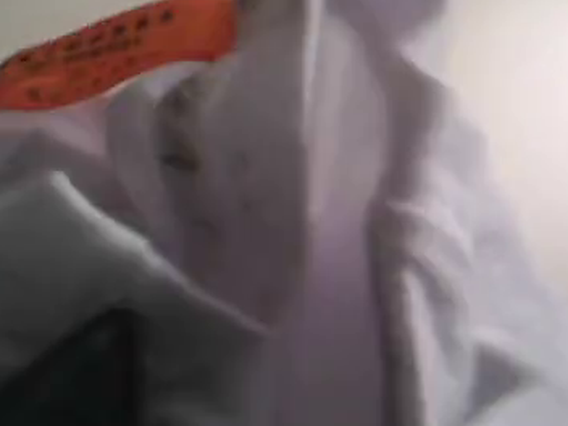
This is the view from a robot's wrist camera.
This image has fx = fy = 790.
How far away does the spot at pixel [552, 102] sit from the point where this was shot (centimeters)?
around 33.0 centimeters
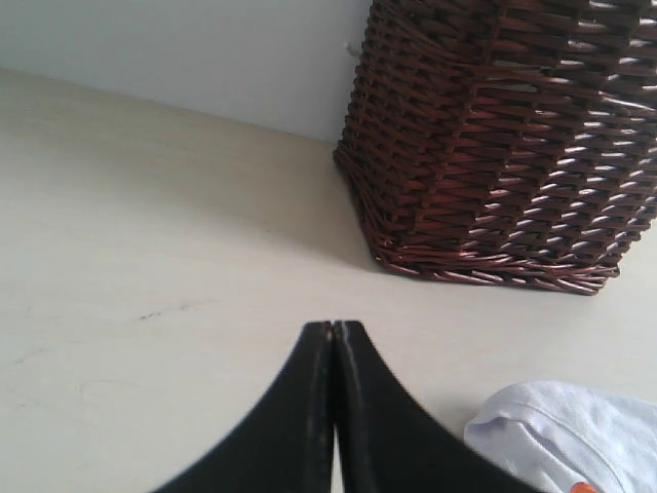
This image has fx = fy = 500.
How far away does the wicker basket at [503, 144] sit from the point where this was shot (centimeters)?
around 39.5 centimeters
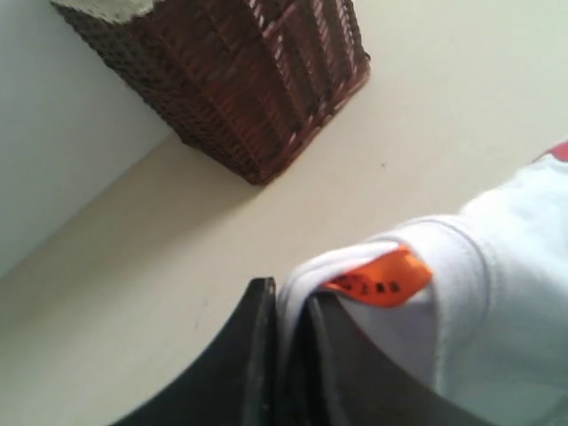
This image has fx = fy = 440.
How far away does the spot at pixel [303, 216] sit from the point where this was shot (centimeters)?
around 58.9 centimeters
